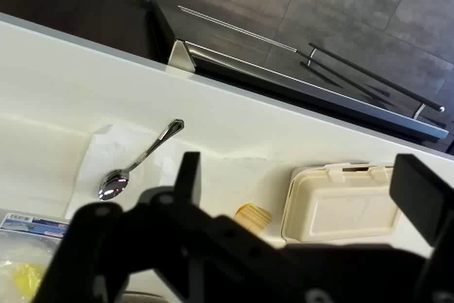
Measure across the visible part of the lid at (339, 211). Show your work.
Actual span ≈ 13.3 cm
Endpoints: (334, 164), (342, 238)
Apparent span = sqrt((342 - 334)^2 + (238 - 164)^2) = 74 px
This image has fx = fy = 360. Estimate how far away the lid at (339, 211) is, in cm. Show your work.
Depth = focal length * actual span / apparent span = 360 * 13.3 / 74 = 64.7 cm
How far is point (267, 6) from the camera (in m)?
1.476
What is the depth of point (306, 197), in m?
0.596
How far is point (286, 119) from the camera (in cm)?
57.7
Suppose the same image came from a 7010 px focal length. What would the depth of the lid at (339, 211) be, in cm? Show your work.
Depth = focal length * actual span / apparent span = 7010 * 13.3 / 74 = 1259.9 cm
